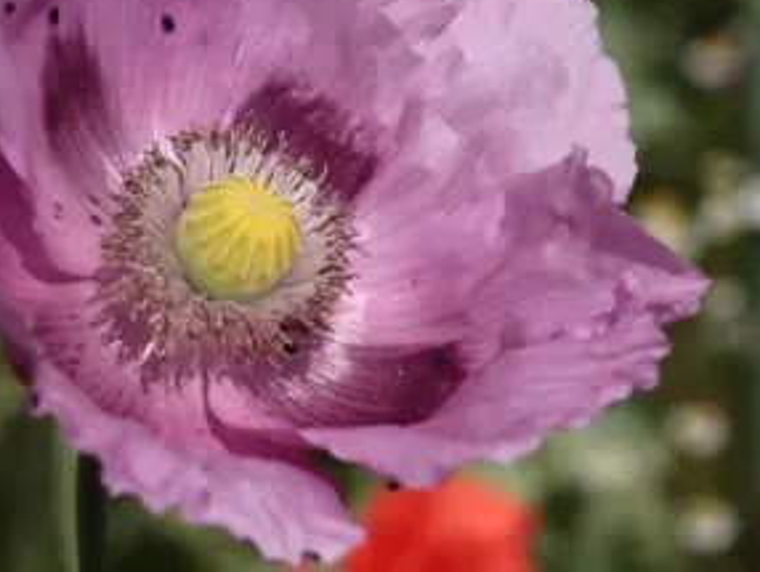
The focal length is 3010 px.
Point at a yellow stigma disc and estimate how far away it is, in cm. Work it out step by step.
Location: (237, 238)
Edge pixels: (197, 288), (275, 195)
Size in the image = sqrt((275 - 197)^2 + (288 - 195)^2) = 121 px
True size ≈ 1.6 cm
Distance from the camera = focal length * true size / size in the image = 3010 * 1.6 / 121 = 39.8 cm
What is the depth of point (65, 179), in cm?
40.2
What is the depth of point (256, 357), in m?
0.402
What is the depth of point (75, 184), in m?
0.406
